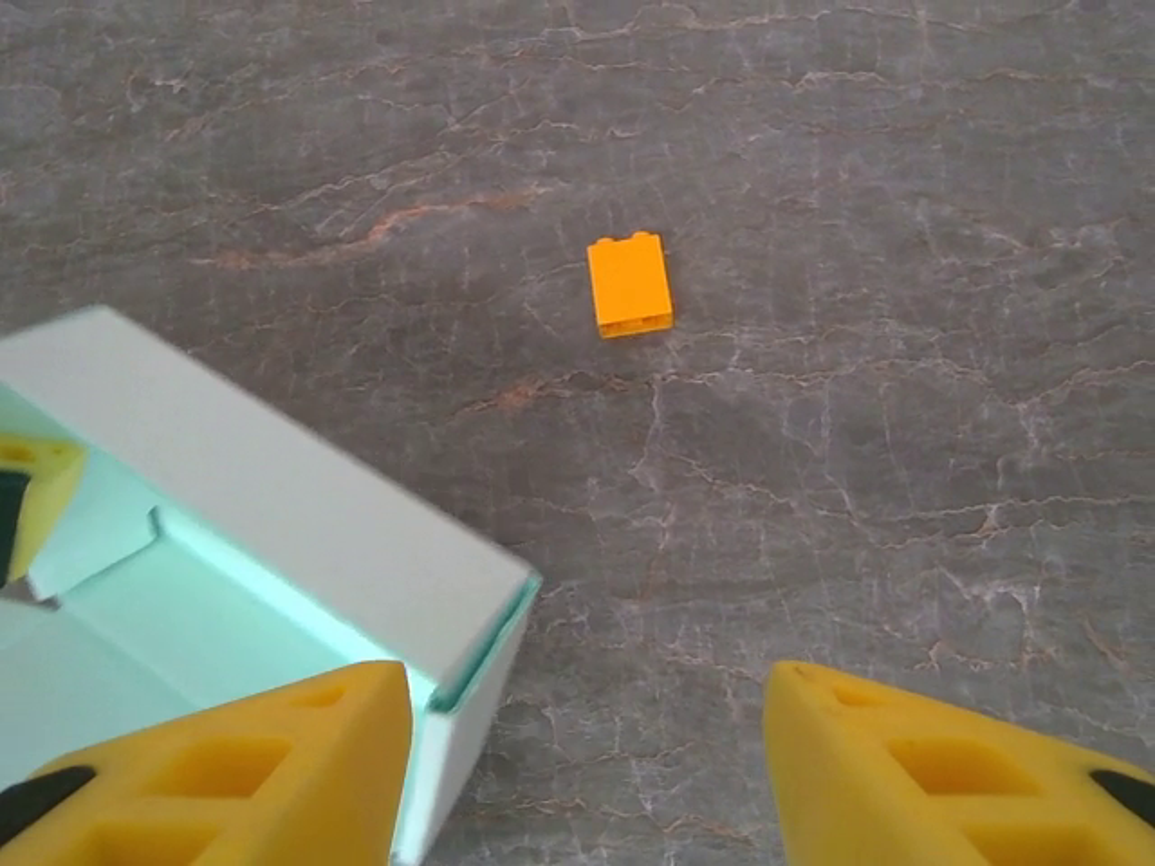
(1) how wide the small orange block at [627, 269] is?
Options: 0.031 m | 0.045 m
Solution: 0.031 m
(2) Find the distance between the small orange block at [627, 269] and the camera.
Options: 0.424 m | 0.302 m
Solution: 0.302 m
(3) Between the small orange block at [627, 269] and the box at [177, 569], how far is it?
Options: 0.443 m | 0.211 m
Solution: 0.211 m
